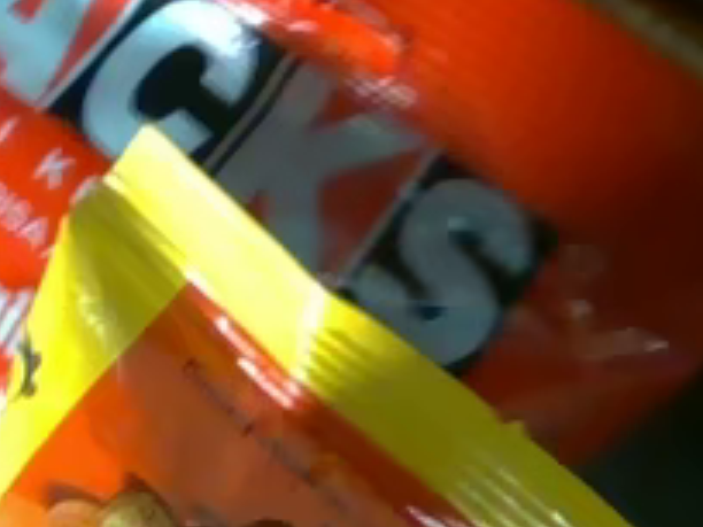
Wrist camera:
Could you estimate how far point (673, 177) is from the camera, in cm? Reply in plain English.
I'd say 11.6 centimeters.
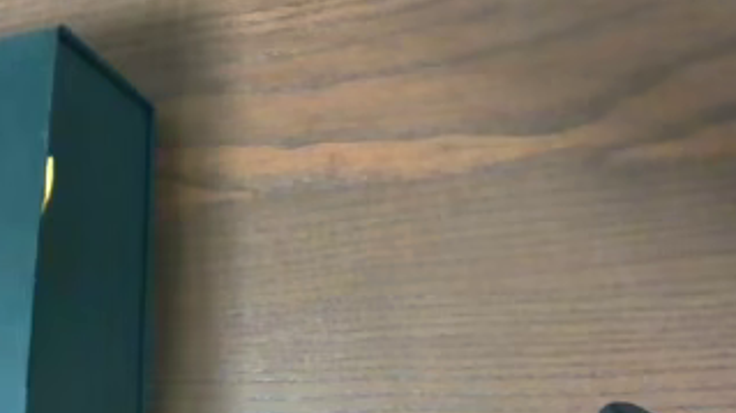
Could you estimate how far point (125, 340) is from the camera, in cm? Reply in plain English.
I'd say 28.6 centimeters.
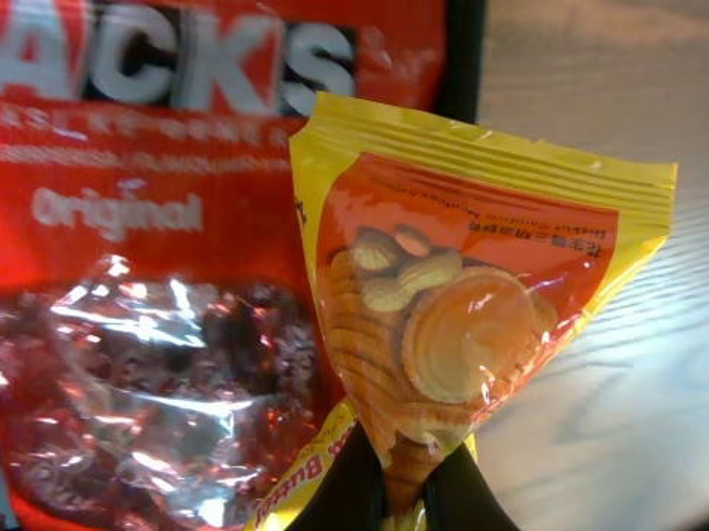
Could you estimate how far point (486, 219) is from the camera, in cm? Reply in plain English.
I'd say 6.9 centimeters.
